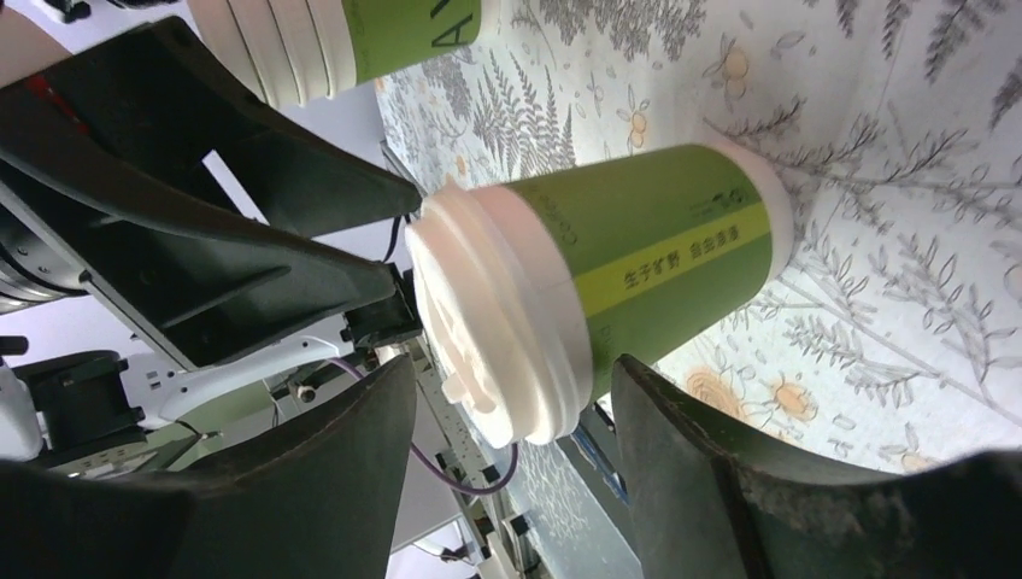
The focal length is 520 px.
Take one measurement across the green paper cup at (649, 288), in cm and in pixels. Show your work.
True size ≈ 13.0 cm
Endpoints: (425, 328), (786, 264)
Apparent size = √((786 - 425)² + (328 - 264)²) = 367 px
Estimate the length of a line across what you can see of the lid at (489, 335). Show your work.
True size ≈ 8.0 cm
Endpoints: (427, 200), (538, 443)
Apparent size = √((538 - 427)² + (443 - 200)²) = 267 px
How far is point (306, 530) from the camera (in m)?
0.071
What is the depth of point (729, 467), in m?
0.068
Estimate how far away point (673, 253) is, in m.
0.156
